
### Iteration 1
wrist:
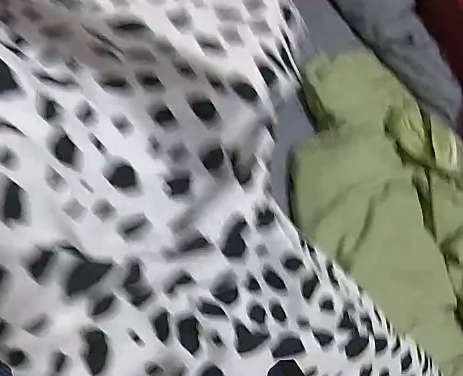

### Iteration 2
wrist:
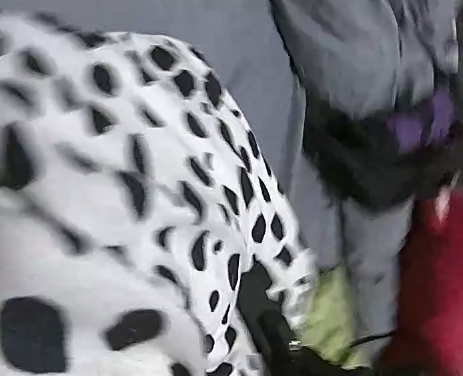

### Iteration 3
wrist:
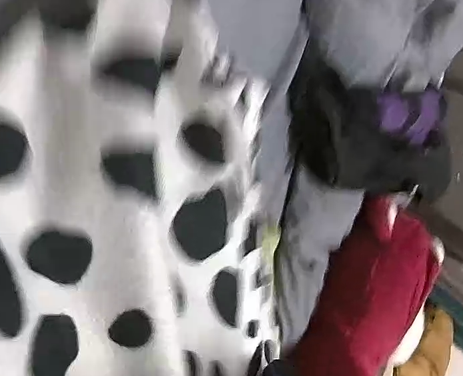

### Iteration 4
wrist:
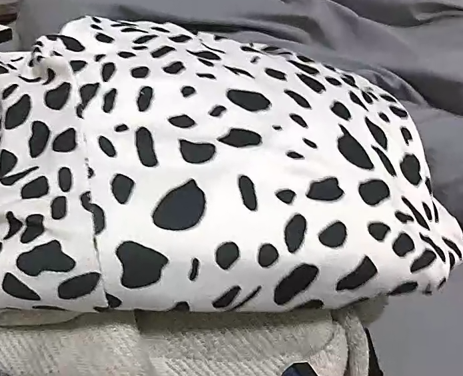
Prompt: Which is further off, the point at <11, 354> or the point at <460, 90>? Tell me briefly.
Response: The point at <460, 90> is the farther one.

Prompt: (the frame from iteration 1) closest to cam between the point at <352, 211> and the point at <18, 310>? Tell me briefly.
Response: I'd say the point at <18, 310>.

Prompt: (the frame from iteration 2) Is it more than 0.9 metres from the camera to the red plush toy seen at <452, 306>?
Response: No.

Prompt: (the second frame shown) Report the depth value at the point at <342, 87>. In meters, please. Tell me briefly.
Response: It's about 0.420 metres away.

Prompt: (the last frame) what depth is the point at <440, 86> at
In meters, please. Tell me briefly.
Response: Roughly 0.441 metres.

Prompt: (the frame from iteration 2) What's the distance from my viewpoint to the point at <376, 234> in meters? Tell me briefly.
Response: I'd estimate 0.583 metres.

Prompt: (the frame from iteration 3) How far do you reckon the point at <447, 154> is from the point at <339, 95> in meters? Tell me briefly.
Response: Looks like 0.222 metres.

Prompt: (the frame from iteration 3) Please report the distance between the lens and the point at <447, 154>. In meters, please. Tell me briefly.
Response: 0.507 metres, roughly.

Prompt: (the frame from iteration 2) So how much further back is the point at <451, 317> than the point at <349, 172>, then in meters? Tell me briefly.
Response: My estimate is 0.131 metres.

